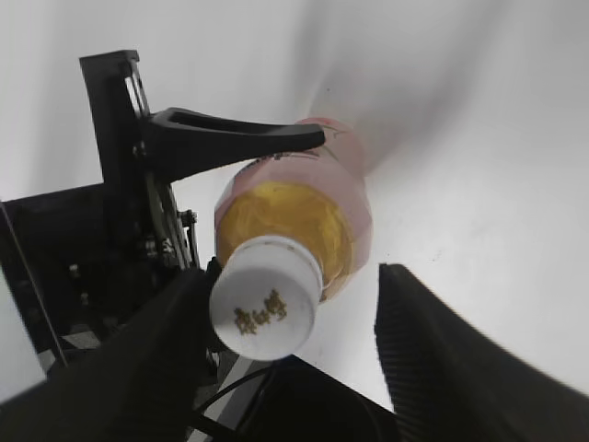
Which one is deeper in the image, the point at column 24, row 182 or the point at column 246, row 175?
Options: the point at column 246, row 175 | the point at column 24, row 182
the point at column 24, row 182

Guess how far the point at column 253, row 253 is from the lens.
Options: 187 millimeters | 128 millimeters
128 millimeters

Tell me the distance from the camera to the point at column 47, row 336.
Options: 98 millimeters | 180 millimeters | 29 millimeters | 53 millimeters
180 millimeters

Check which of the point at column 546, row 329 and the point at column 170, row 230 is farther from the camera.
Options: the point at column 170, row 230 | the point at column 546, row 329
the point at column 546, row 329

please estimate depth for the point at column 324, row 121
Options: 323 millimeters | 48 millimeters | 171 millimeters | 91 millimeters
323 millimeters

